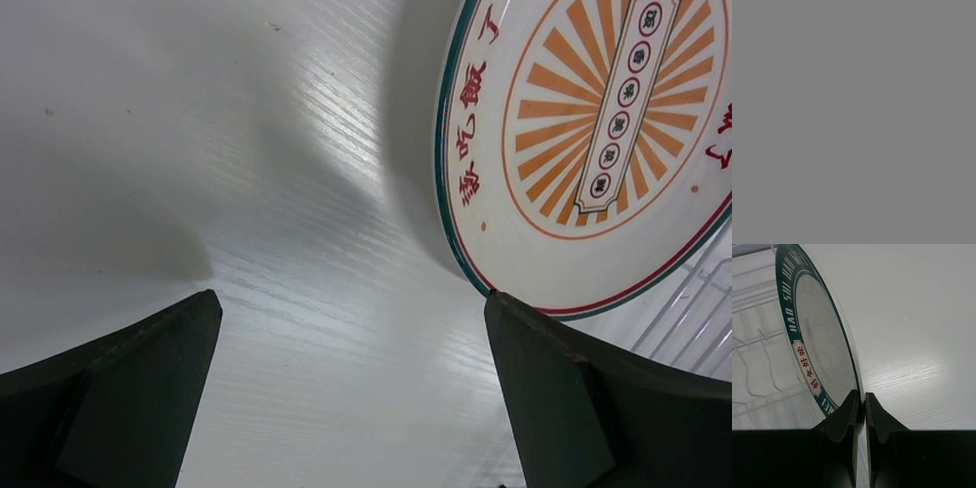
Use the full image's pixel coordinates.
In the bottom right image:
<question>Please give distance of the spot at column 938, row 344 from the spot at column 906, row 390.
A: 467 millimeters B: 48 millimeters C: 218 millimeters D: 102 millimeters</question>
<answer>D</answer>
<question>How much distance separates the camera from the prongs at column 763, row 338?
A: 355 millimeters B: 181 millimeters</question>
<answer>A</answer>
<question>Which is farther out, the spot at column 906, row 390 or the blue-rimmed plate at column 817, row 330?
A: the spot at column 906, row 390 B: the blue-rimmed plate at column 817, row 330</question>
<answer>A</answer>
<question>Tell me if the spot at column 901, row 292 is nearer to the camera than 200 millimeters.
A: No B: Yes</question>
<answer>A</answer>
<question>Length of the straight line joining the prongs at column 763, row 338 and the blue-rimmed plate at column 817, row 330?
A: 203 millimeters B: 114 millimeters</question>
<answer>A</answer>
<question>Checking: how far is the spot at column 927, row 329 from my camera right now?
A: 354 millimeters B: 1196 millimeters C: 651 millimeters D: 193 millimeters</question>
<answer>A</answer>
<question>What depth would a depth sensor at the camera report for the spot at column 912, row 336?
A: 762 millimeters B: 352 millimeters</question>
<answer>B</answer>
